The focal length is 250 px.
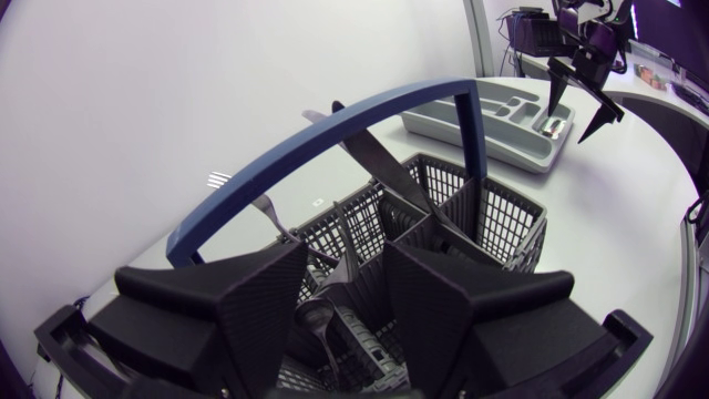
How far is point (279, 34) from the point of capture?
1.865 feet

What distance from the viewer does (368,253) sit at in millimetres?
263

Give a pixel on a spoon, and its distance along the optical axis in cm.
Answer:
(312,317), 15.1 cm

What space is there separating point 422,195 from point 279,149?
4.13 inches

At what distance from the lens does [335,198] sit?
441 millimetres

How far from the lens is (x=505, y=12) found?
43.27 inches

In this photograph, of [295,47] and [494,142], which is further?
[295,47]

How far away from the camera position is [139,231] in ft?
1.602

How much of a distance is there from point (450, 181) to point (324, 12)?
63.6 cm

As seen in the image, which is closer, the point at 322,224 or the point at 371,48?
the point at 322,224

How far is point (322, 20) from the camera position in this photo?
0.618 meters

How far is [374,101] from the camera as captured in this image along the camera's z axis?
121mm

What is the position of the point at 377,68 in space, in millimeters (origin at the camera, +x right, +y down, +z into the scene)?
(111, -376, 775)

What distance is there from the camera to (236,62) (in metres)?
0.533

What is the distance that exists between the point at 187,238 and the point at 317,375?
189mm

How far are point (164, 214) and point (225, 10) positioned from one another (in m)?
0.540

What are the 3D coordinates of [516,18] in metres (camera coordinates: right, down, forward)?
(0.864, -0.814, 0.833)
